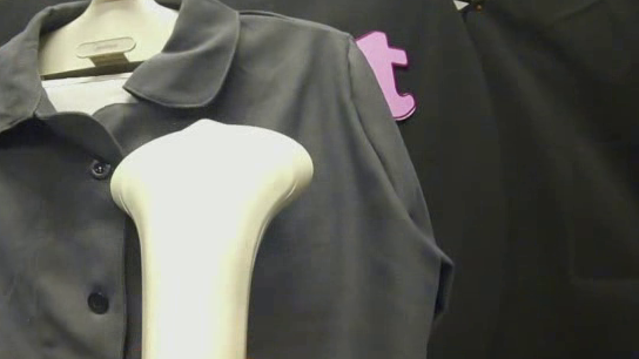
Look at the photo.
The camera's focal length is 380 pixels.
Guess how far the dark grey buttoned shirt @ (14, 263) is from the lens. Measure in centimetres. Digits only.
17.9
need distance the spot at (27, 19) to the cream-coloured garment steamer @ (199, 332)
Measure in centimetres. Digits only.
114.7
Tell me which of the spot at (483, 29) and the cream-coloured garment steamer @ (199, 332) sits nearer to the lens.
cream-coloured garment steamer @ (199, 332)
